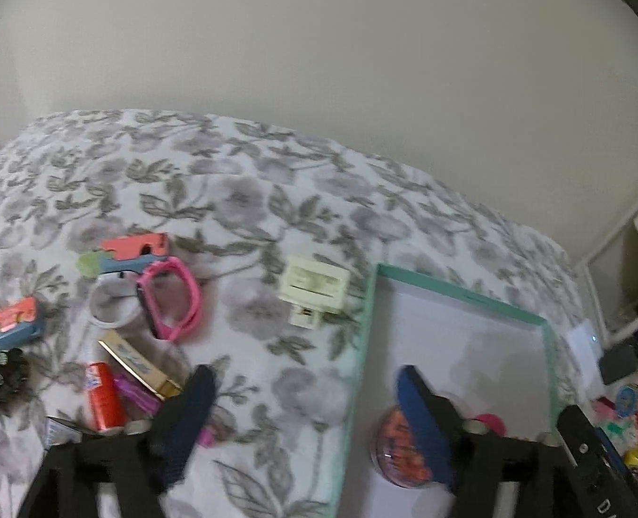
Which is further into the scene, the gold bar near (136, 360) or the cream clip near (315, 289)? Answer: the cream clip
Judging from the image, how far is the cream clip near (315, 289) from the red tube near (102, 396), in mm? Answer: 185 mm
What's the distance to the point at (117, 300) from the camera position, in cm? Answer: 20.9 cm
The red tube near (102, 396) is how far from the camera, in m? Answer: 0.144 m
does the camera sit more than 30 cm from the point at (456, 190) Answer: yes
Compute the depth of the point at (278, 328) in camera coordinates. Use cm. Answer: 22.8 cm
